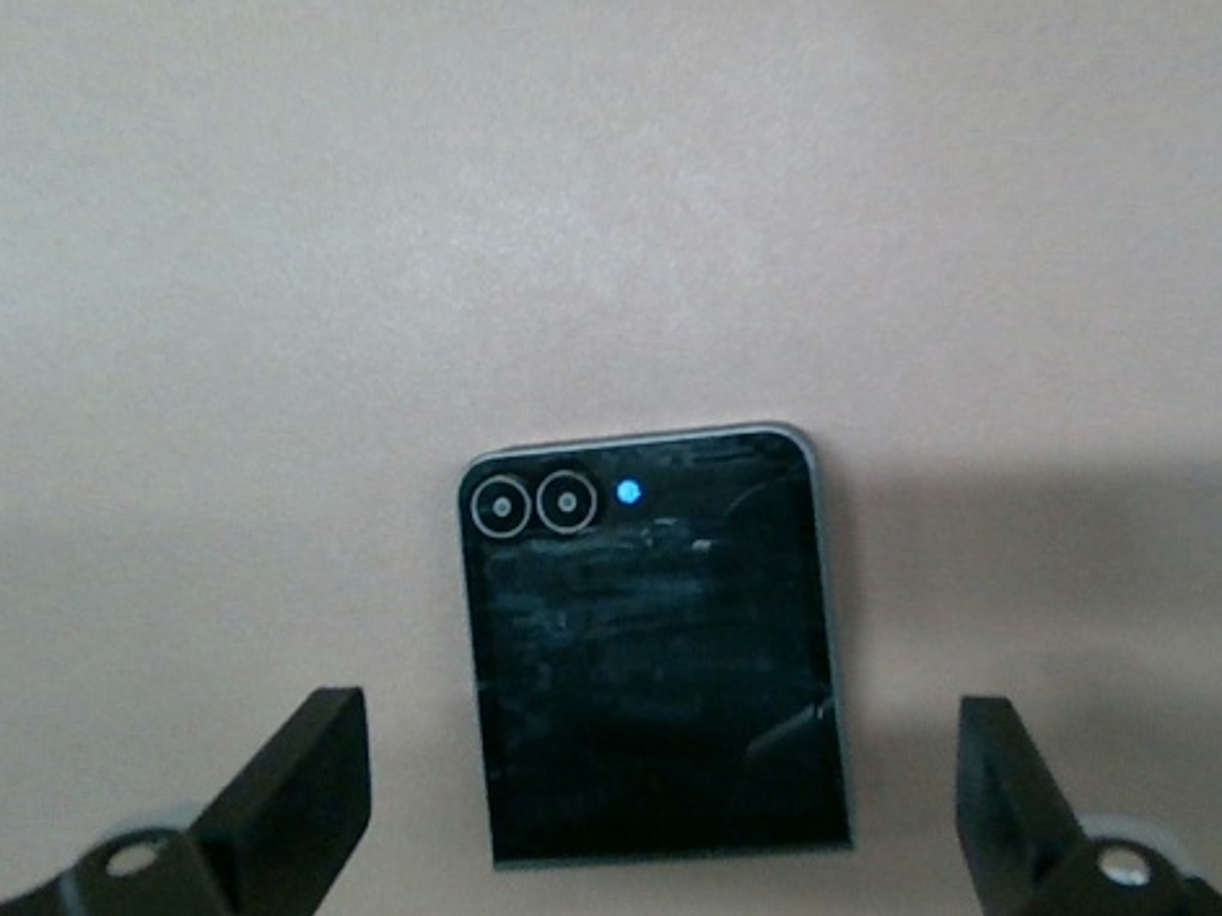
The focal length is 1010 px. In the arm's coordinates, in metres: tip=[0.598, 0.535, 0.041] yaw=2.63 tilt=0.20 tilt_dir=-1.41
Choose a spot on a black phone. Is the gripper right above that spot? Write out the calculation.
Black phone: pixel (652, 647)
Where the gripper would land: (702, 665)
Gap right in the image ≈ -0.010 m
Gap up in the image ≈ 0.004 m
Image right, in the arm's axes = (cos(yaw), sin(yaw)) = (cos(2.63), sin(2.63)) = (-0.872, 0.490)
Image up, in the arm's axes = (-sin(yaw), cos(yaw)) = (-0.490, -0.872)
Move = gap right * image right + gap up * image up = -0.010 * (-0.872, 0.490) + 0.004 * (-0.490, -0.872) = (0.007, -0.008) m
Target = tip + move = (0.598, 0.535) + (0.007, -0.008) = (0.605, 0.527) m
Distance to move = sqrt(0.007^2 + (-0.008)^2) = 0.011 m
Lined up (within 0.02 m)? 0.011 < 0.02, so yes
